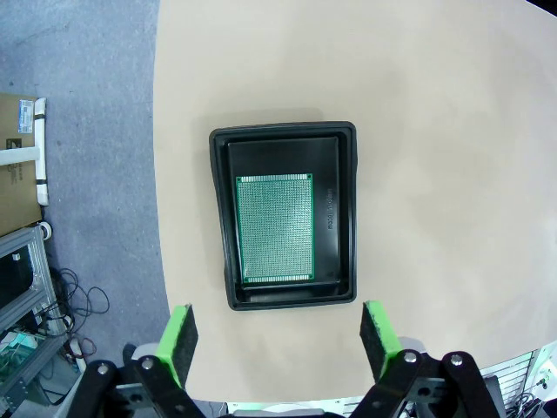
Operator: How far away does pixel 348,17 sit from the point where this was shot?
Robot: 0.286 m
Operator: From where this photo was taken, how far away is pixel 97,224?
Robot: 1.206 m
Operator: Okay, pixel 143,272 versus pixel 452,124: which one's closer to the camera?
Robot: pixel 452,124
Operator: Work out which of pixel 434,313 and pixel 104,332 is closer to the camera.
Robot: pixel 434,313
Operator: What distance is pixel 55,195 from the camera at?
Robot: 1.170 m
Operator: How long would a straight line from pixel 143,272 to pixel 348,17 be?
Robot: 1.270 m
